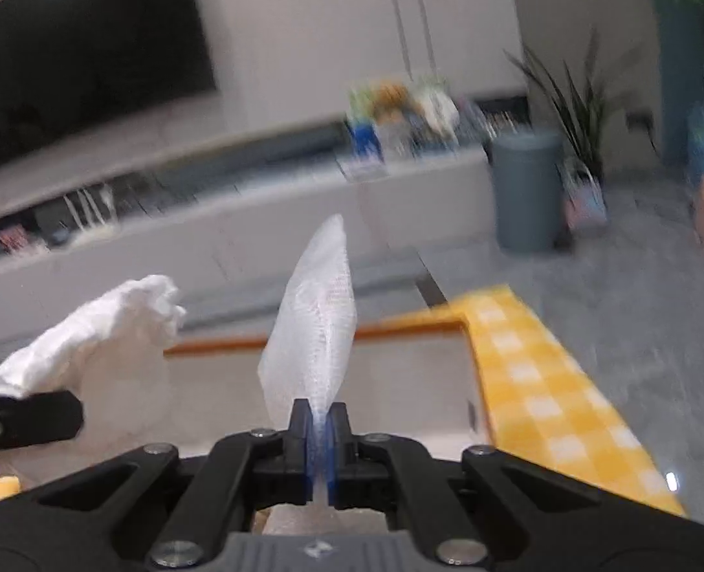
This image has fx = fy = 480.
Question: Please tell me the depth of the grey bin at (x=527, y=187) as seen from the camera.
A) 5.37 m
B) 1.40 m
C) 2.19 m
D) 3.43 m
Answer: B

Question: I'd like to know which is nearer the camera: the surface at (x=674, y=260) or the surface at (x=444, y=34).
A) the surface at (x=674, y=260)
B) the surface at (x=444, y=34)
Answer: A

Question: Say the depth of the TV console at (x=231, y=224).
A) 1.57 m
B) 0.74 m
C) 1.08 m
D) 0.51 m
Answer: A

Question: Estimate depth: the surface at (x=146, y=72).
A) 1.44 m
B) 2.42 m
Answer: A

Question: How far from the camera would you say the surface at (x=198, y=332) is?
A) 3.79 m
B) 0.89 m
C) 2.34 m
D) 1.44 m
Answer: D

Question: I'm trying to figure out if the surface at (x=648, y=401) or the surface at (x=250, y=85) is closer to the camera. Which?
A) the surface at (x=648, y=401)
B) the surface at (x=250, y=85)
Answer: A

Question: How much distance separates the camera from the surface at (x=594, y=42)?
A) 1.48 m
B) 7.09 m
C) 3.24 m
Answer: A

